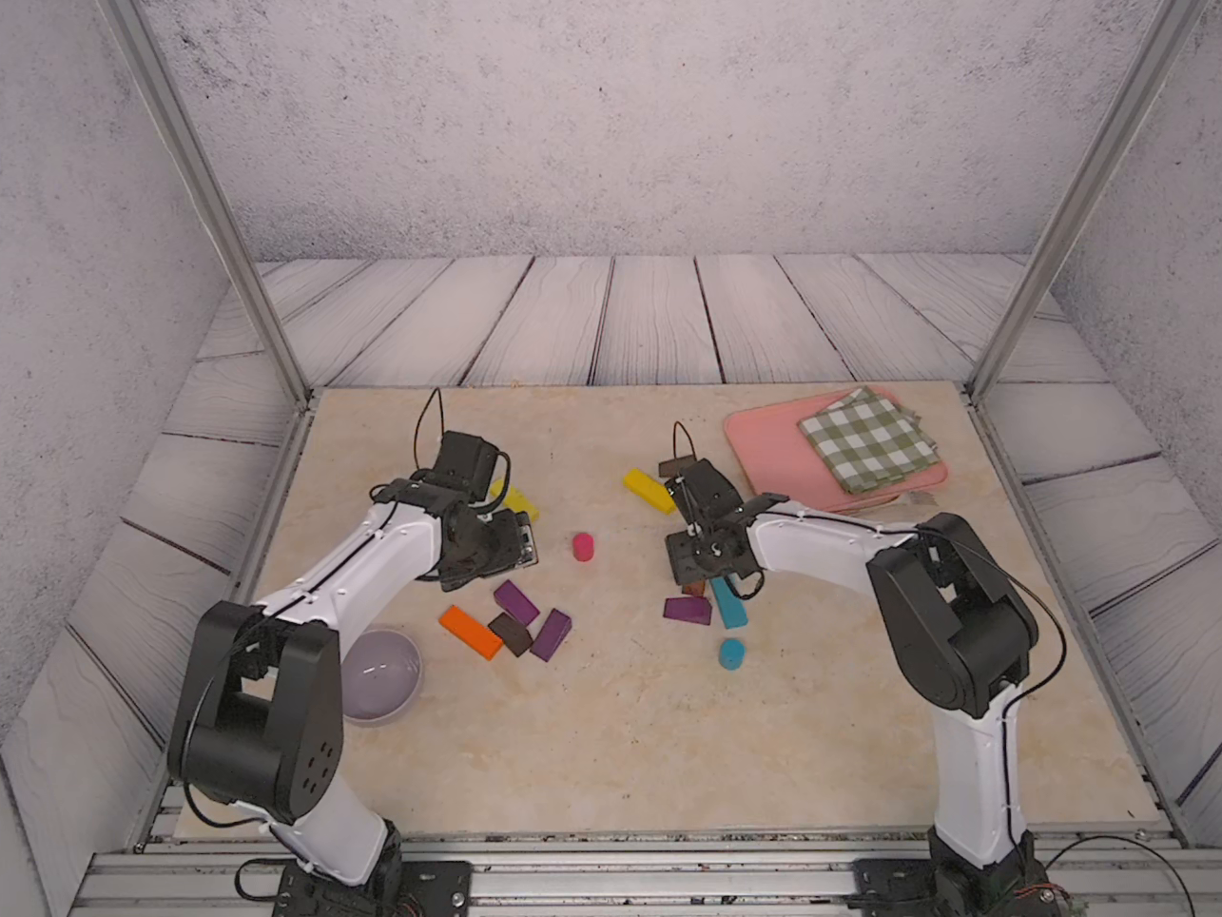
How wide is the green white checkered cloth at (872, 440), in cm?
18.1
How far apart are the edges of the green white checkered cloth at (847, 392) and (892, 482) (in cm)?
17.8
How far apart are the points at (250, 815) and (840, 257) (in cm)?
100.0
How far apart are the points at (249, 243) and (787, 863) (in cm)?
107.3
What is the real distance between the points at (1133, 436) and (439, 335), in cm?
100.0
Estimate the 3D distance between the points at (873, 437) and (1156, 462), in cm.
36.3
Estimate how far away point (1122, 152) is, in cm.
92.2
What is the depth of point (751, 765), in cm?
83.9
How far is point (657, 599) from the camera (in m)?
0.977
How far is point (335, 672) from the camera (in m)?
0.474
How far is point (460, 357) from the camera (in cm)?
122.6
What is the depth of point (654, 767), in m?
0.844
